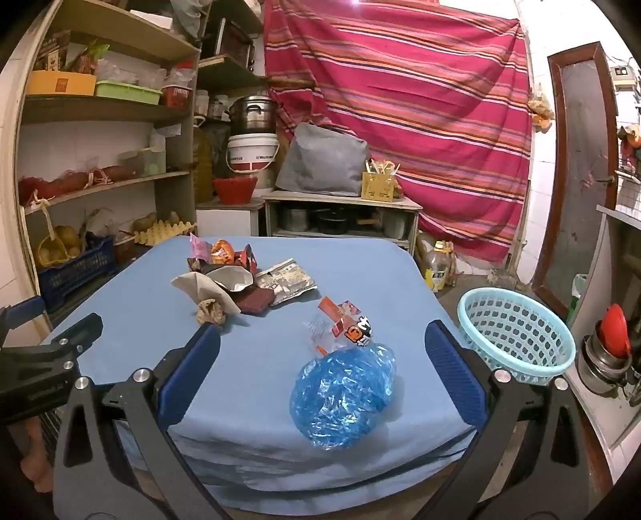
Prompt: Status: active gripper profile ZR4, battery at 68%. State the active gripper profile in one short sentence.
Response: The active gripper profile is ZR4.

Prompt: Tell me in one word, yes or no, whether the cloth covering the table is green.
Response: No

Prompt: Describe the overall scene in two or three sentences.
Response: A table covered with a blue cloth stands in a cluttered kitchen or storage room, with wrappers, packets and a crumpled plastic bag on top. Shelves holding food, containers and pots line the left and back, and a pink striped cloth hangs on the back wall. A laundry-style basket and a dark-framed door are on the right.

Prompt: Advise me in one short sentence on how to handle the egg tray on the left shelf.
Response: Keep it level and lift it gently with support from underneath, in case it holds eggs.

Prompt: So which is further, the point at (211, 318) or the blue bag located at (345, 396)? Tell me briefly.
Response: It's the point at (211, 318).

